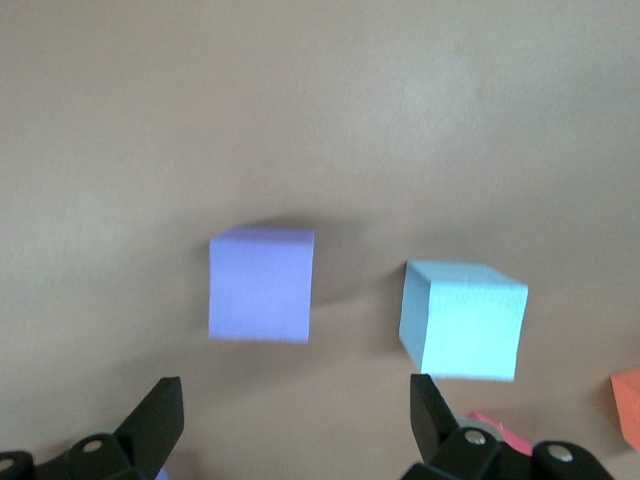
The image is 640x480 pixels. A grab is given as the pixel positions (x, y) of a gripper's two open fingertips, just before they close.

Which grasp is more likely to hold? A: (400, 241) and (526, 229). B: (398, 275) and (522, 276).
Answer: B

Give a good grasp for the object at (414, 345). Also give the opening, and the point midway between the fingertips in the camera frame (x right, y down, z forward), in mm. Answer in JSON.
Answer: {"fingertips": [[402, 364], [458, 253]], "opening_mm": 86, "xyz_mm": [73, 47, 263]}

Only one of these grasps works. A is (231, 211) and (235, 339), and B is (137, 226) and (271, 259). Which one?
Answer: A

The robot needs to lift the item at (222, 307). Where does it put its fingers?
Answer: [[205, 275], [326, 282]]

